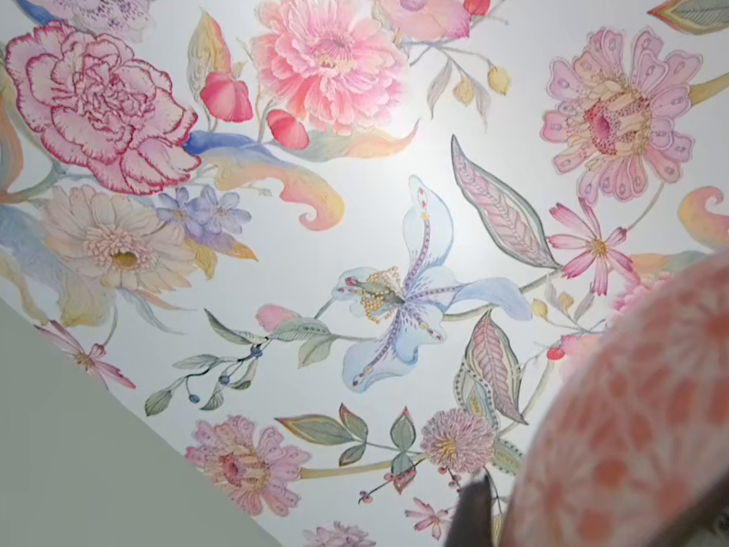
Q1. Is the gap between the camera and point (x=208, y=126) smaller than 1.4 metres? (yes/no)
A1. Yes

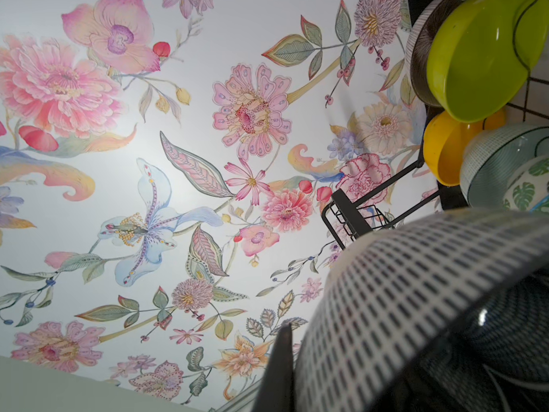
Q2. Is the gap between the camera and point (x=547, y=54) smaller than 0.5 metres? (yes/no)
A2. Yes

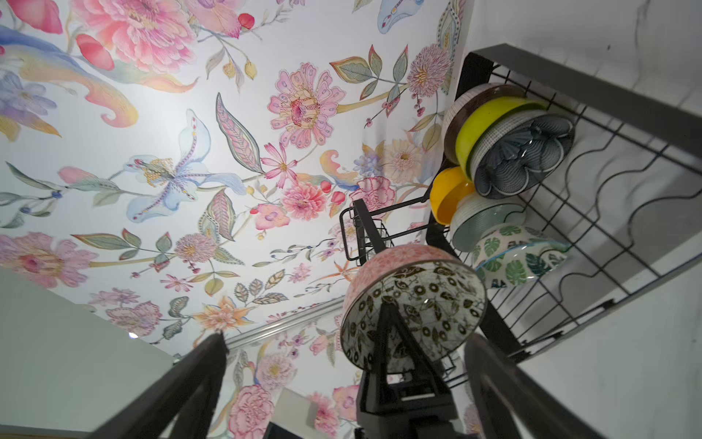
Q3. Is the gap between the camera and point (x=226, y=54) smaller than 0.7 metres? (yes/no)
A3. Yes

